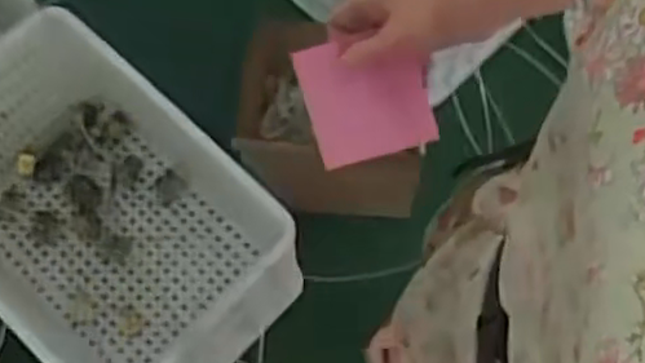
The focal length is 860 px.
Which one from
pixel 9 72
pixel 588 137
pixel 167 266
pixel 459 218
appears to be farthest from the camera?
pixel 167 266

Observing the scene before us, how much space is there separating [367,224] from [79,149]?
1.576 feet

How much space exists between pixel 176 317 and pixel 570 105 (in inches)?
43.80

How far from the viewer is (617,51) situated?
28.9 cm

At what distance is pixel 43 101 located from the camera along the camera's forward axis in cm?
132.4

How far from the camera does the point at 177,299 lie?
1.359 m

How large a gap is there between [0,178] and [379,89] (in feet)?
3.024

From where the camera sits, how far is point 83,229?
1379 millimetres

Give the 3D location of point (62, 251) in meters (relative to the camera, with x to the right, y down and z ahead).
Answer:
(-0.415, 0.111, 1.373)

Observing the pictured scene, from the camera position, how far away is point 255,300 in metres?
1.247

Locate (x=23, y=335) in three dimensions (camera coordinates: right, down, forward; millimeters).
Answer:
(-373, 192, 1077)

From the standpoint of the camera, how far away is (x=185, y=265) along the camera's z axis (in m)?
1.379

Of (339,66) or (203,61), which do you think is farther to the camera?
(203,61)

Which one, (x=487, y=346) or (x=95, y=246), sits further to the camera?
(x=95, y=246)

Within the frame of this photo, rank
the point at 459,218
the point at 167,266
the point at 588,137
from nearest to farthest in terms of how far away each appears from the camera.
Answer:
the point at 588,137, the point at 459,218, the point at 167,266

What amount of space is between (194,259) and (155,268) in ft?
0.207

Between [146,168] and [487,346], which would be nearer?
[487,346]

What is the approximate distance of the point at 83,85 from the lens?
1.334m

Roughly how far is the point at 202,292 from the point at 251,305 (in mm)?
145

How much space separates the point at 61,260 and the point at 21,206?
0.111 m

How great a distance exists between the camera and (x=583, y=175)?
0.979ft

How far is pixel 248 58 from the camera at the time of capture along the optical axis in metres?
1.332

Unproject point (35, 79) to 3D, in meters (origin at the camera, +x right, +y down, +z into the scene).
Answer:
(-0.430, -0.153, 1.285)
